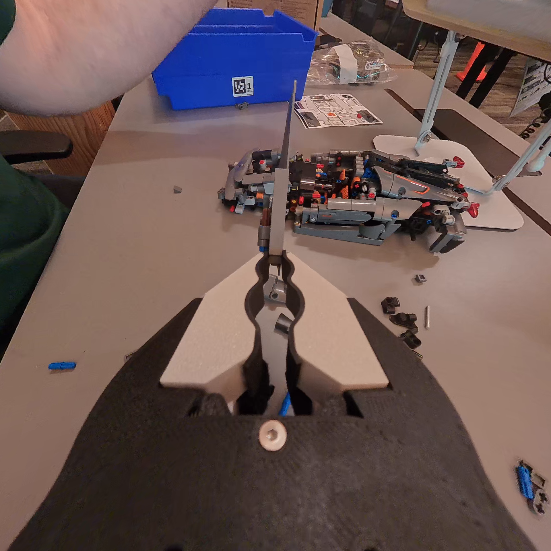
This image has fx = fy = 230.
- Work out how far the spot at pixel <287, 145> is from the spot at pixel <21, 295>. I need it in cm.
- Approx. 26.0 cm
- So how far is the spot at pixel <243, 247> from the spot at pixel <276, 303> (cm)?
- Approx. 7.7 cm
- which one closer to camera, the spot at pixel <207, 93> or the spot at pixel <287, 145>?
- The spot at pixel <287, 145>
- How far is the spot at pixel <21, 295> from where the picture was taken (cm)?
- Approx. 20.5 cm
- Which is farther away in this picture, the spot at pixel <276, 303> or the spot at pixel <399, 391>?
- The spot at pixel <276, 303>
